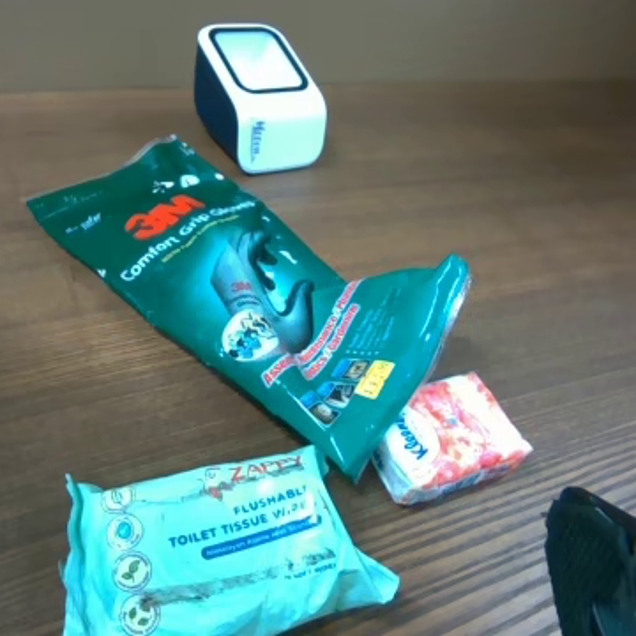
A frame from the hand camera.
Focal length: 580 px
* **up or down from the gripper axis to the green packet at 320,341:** down
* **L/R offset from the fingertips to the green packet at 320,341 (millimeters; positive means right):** 38
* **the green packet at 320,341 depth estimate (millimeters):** 325
